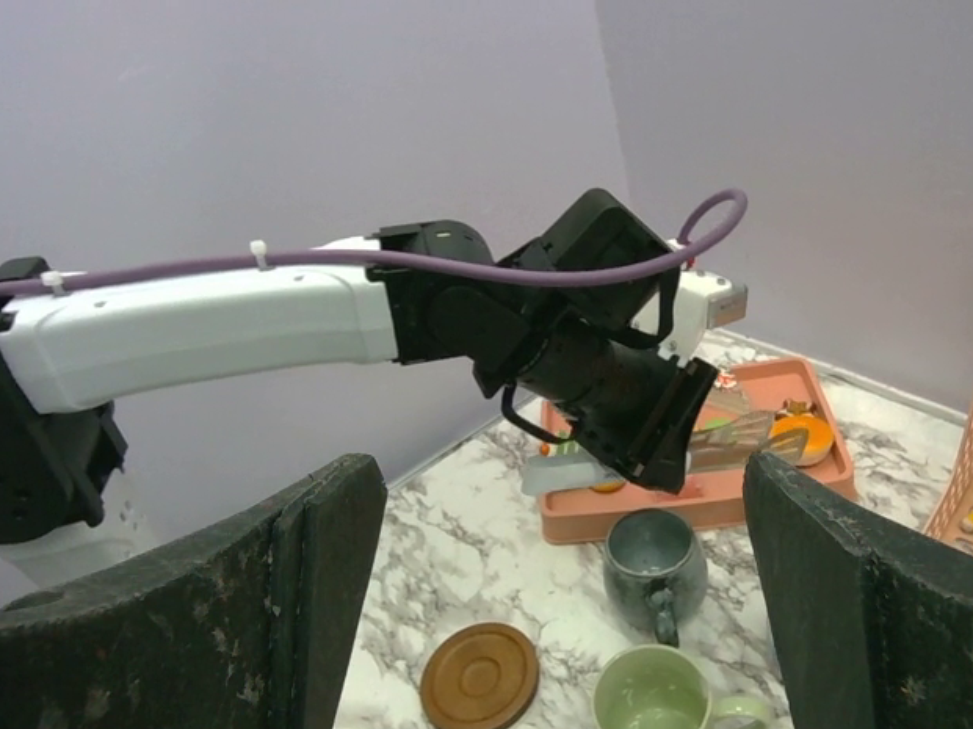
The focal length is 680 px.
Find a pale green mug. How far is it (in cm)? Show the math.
Position in the image: (660, 712)
Endpoints: (593, 698), (755, 698)
Span in pixels = 755 - 593 = 162 px
True span ≈ 11.9 cm
Depth = focal length * true span / span in pixels = 680 * 11.9 / 162 = 50.0 cm
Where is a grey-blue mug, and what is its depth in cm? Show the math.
Position in the image: (655, 568)
Endpoints: (626, 621), (682, 517)
Span in pixels = sqrt((682 - 626)^2 + (621 - 517)^2) = 118 px
True span ≈ 10.5 cm
Depth = focal length * true span / span in pixels = 680 * 10.5 / 118 = 60.5 cm
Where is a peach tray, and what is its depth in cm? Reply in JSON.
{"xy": [577, 513], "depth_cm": 71.7}
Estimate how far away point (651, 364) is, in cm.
45.8
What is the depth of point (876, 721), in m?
0.081
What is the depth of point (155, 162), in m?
0.620
